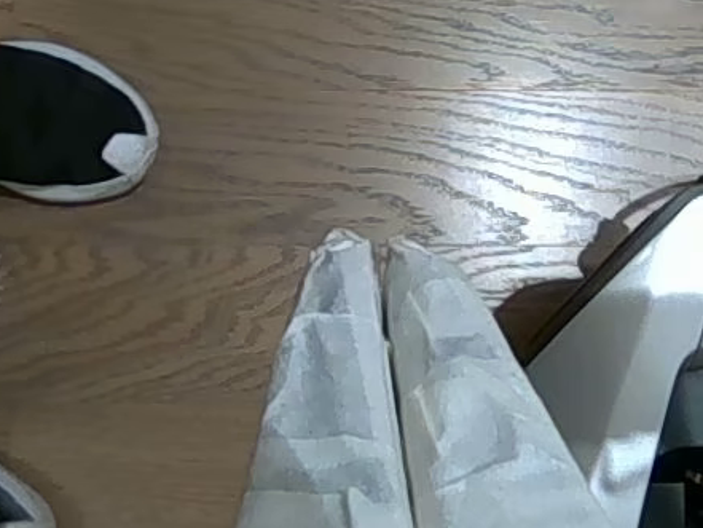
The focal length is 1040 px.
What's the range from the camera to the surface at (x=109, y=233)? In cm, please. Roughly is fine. I'd estimate 85 cm.
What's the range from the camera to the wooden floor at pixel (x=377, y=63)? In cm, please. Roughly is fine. I'd estimate 87 cm.
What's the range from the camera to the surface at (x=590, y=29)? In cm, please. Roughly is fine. I'd estimate 88 cm.
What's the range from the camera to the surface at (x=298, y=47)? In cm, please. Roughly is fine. I'd estimate 87 cm.
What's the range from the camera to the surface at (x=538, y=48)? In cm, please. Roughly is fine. I'd estimate 88 cm.
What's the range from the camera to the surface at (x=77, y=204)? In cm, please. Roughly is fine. I'd estimate 85 cm.
